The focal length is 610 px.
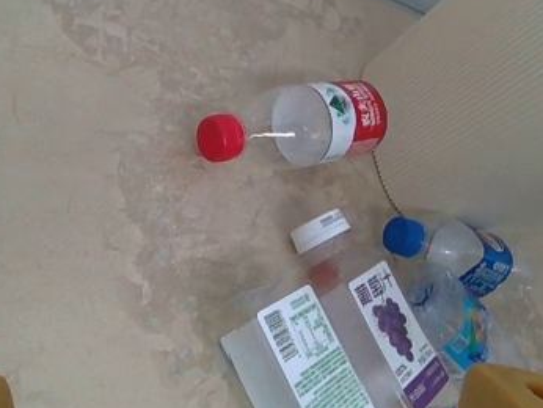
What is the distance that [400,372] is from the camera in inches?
16.04

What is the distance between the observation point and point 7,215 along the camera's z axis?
315 mm

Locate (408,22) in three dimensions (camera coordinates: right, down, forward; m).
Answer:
(0.172, -0.228, 0.771)

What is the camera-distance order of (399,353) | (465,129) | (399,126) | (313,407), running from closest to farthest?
(313,407) < (399,353) < (465,129) < (399,126)

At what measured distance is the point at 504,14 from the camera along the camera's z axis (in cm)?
48.0

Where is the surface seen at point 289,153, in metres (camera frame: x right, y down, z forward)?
(0.013, -0.039, 0.470)

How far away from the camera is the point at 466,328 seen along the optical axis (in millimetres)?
459

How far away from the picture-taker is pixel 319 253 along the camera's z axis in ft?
1.393

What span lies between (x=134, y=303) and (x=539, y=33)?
1.131 ft

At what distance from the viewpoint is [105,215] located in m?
0.356

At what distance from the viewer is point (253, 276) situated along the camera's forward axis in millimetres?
413

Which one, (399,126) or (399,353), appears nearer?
(399,353)

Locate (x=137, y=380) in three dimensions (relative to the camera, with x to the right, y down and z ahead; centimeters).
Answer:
(-7.2, 9.4, 32.7)

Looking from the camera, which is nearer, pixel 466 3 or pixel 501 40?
pixel 501 40

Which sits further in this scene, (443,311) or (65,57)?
(443,311)

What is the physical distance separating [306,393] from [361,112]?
0.216 meters

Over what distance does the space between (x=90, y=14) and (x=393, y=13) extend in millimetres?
448

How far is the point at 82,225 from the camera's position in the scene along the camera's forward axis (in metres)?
0.342

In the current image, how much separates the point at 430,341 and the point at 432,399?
0.157 feet

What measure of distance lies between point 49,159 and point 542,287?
55.8 centimetres

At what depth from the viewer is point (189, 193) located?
0.407 m

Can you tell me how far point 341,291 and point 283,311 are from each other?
5.9 centimetres

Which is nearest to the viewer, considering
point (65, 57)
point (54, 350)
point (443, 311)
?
point (54, 350)
